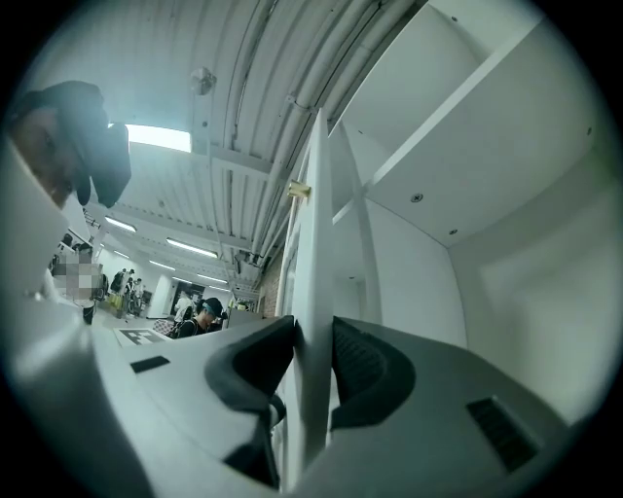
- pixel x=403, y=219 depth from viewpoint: 6.8 inches
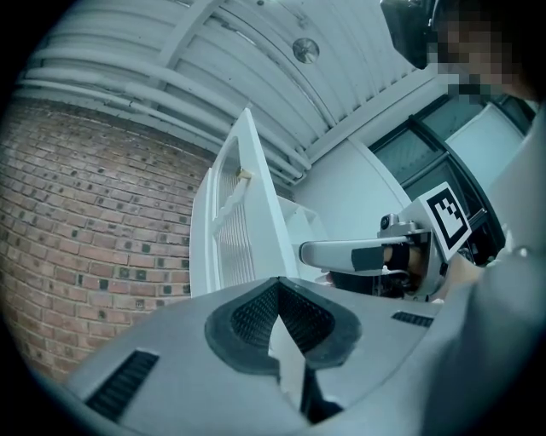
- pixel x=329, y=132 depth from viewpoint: 57.3 inches
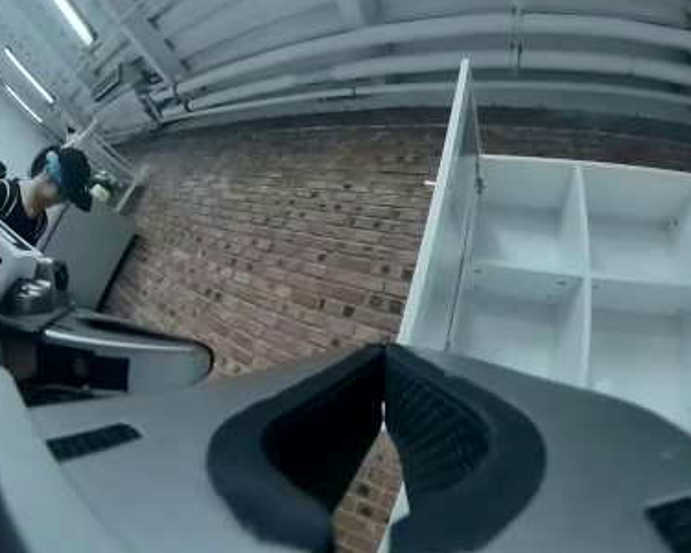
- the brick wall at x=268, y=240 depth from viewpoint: 49.5 inches
